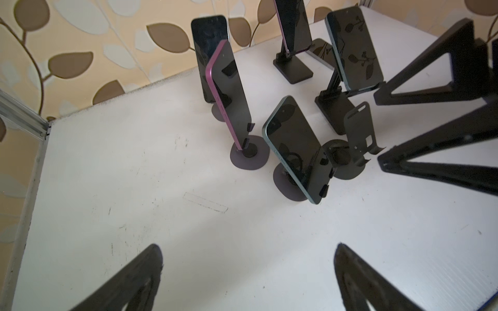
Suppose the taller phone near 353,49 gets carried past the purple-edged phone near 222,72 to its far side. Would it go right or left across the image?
left
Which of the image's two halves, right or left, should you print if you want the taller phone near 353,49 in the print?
right
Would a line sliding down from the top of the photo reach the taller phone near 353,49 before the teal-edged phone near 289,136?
yes
